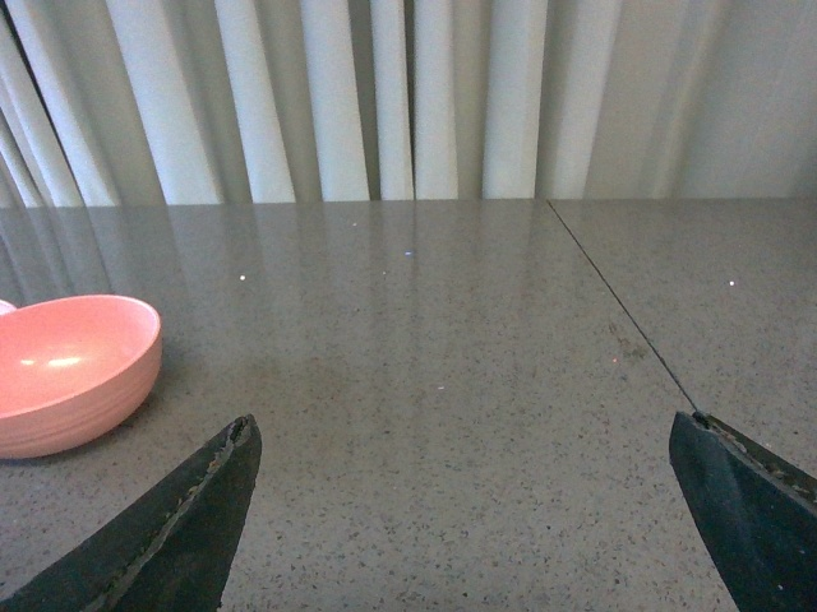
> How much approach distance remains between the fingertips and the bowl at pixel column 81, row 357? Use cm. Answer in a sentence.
In the pointing direction, the distance still to close between the jaws and the bowl at pixel column 81, row 357 is 22.4 centimeters.
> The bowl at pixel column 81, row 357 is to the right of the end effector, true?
Nope.
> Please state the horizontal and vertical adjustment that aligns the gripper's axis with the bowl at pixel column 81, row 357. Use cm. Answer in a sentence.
To center the bowl at pixel column 81, row 357 on the tool axis, the gripper moves 24.7 centimeters to the left and 14.2 centimeters down.
